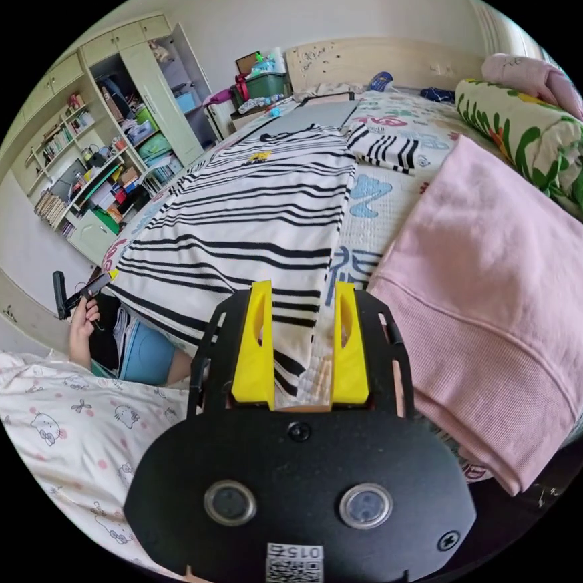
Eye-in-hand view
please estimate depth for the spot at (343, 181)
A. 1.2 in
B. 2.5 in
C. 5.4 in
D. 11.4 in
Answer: D. 11.4 in
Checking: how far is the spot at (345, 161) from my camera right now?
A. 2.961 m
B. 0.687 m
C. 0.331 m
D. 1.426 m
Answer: C. 0.331 m
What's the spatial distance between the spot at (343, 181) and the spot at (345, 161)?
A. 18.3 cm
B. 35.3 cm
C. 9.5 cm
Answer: C. 9.5 cm
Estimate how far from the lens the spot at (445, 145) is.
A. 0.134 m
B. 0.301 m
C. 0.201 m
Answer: B. 0.301 m
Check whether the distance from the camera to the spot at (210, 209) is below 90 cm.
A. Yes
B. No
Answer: A. Yes
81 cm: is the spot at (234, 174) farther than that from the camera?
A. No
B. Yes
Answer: A. No
